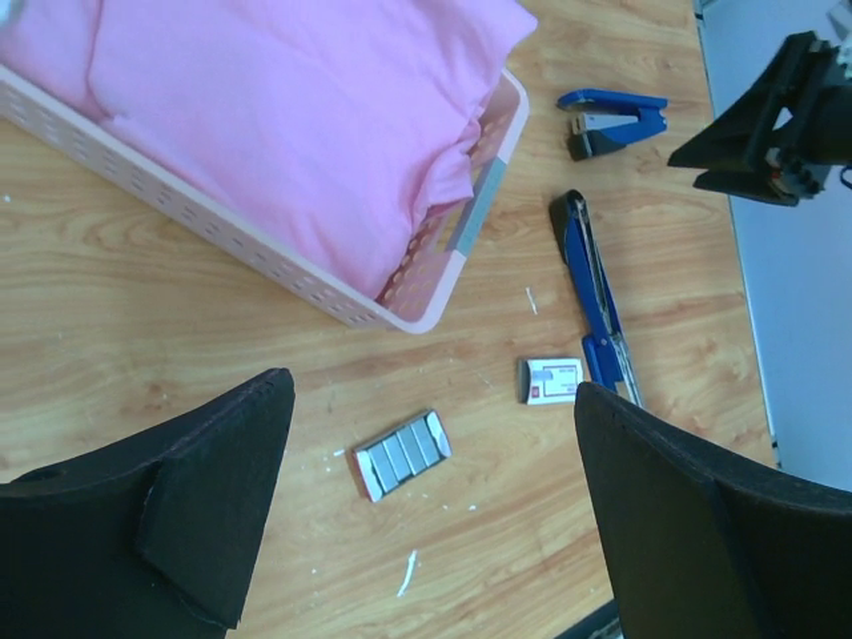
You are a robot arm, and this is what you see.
- How wide is the stapler near (x=610, y=120) from the gripper's point of view?
Options: 0.8 centimetres | 5.7 centimetres | 1.5 centimetres | 2.9 centimetres
- 5.7 centimetres
- From this vantage point, how far off is the pink basket?
Options: 66.3 centimetres | 33.6 centimetres
- 33.6 centimetres
- So how far away from us is the stapler near (x=610, y=120) in this picture?
Options: 77.1 centimetres | 52.0 centimetres
- 52.0 centimetres
